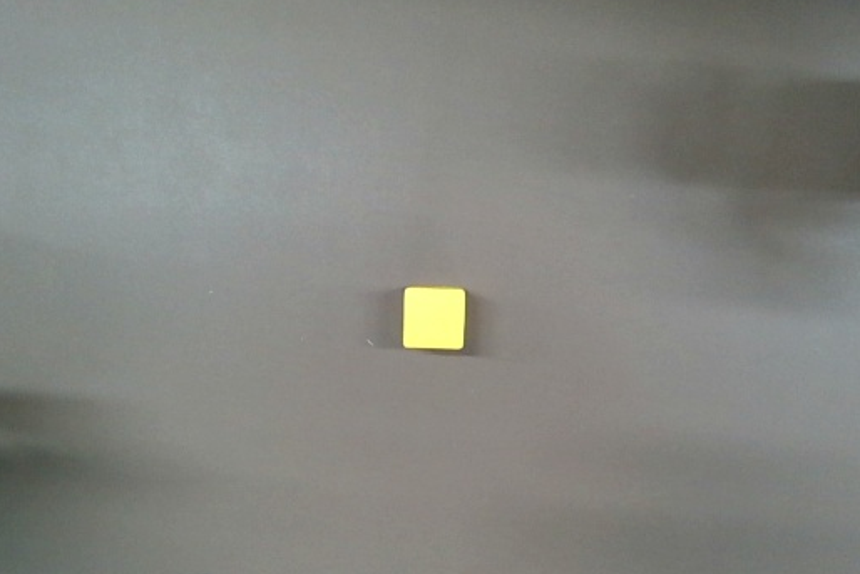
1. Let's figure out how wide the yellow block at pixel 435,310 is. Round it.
5cm.
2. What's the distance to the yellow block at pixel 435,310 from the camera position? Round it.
53cm.
